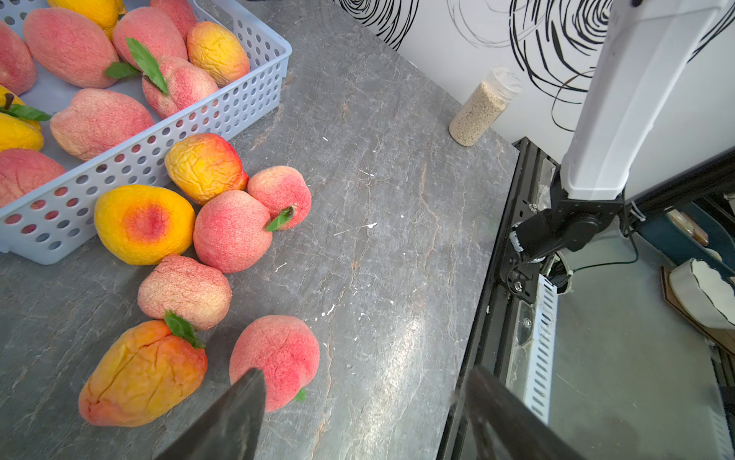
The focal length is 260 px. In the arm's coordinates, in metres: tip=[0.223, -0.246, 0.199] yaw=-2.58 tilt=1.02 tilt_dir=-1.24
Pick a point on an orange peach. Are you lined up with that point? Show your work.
Orange peach: at (144, 216)
Spot straight below the gripper: (305, 383)
Gap right in the picture ≈ -0.147 m
Gap up in the picture ≈ 0.112 m
Picture right, in the arm's axes = (cos(yaw), sin(yaw)) = (cos(-2.58), sin(-2.58)) = (-0.846, -0.533)
Picture up, in the arm's axes = (-sin(yaw), cos(yaw)) = (0.533, -0.846)
Move = gap right × picture right + gap up × picture up = -0.147 × (-0.846, -0.533) + 0.112 × (0.533, -0.846) = (0.184, -0.016) m
Goal = tip + move = (0.223, -0.246) + (0.184, -0.016) = (0.407, -0.262) m
Length of the move = √(0.184² + (-0.016)²) = 0.185 m
Lined up (within 0.02 m)? 0.185 ≥ 0.02, so no
